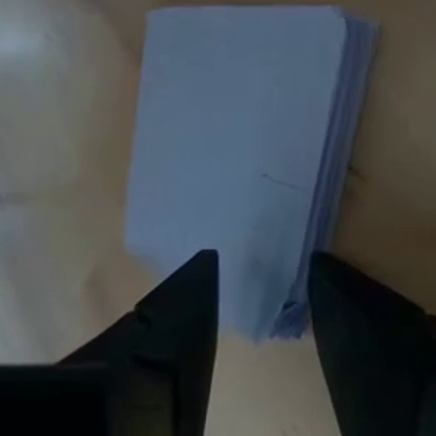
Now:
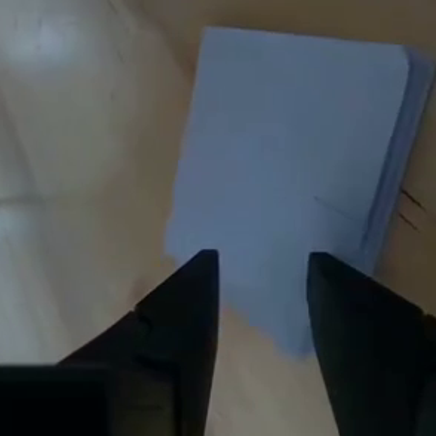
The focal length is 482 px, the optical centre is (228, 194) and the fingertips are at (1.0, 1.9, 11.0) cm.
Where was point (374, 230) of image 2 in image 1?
[323, 199]
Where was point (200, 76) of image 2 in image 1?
[147, 60]
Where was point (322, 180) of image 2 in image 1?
[270, 157]
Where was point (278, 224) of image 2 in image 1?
[225, 206]
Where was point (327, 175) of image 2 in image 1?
[271, 152]
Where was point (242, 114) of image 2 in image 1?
[188, 98]
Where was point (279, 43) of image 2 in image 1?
[221, 21]
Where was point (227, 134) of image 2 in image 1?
[174, 119]
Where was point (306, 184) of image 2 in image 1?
[254, 163]
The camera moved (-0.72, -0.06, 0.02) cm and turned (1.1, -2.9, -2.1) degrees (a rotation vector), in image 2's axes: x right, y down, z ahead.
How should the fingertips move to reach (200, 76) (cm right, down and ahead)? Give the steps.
Same point in image 1: (147, 60)
Lens distortion: small
With the camera's turn undone = (147, 60) rotated by (-1.1, 2.9, 2.1) degrees = (177, 68)
Parallax in x = 177 - 200 = -23 px
Pixels from centre = 177 - 228 = -51 px
Depth = (focal length × move right - pixels from centre × move ahead) / parallax = (482 × (-0.72) - (-51) × 0.02) / (-23) = (-347.04 - (-1.02)) / (-23) = -346.02 / (-23) = 15.0 cm
Right of the camera = (x - centre x) × depth / focal length = (200 - 228) × 15.0 / 482 = -0.9 cm
Down from the camera = (y - centre y) × depth / focal length = (76 - 194) × 15.0 / 482 = -3.7 cm
Offset = (right, down, depth) - fingertips = (-0.9, -3.7, 15.0) - (1.0, 1.9, 11.0) = (-1.9, -5.6, 4.0) cm
Between the fingers? no
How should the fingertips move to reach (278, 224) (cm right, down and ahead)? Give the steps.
Same point in image 1: (225, 206)
Lens distortion: small
With the camera's turn undone = (225, 206) rotated by (-1.1, 2.9, 2.1) degrees = (249, 216)
Parallax in x = 249 - 278 = -29 px
Pixels from centre = 249 - 228 = 21 px
Depth = (focal length × move right - pixels from centre × move ahead) / parallax = (482 × (-0.72) - 21 × 0.02) / (-29) = (-347.04 - 0.42) / (-29) = -347.46 / (-29) = 12.0 cm
Right of the camera = (x - centre x) × depth / focal length = (278 - 228) × 12.0 / 482 = 1.2 cm
Down from the camera = (y - centre y) × depth / focal length = (224 - 194) × 12.0 / 482 = 0.7 cm
Offset = (right, down, depth) - fingertips = (1.2, 0.7, 12.0) - (1.0, 1.9, 11.0) = (0.2, -1.2, 1.0) cm
Between the fingers? maybe
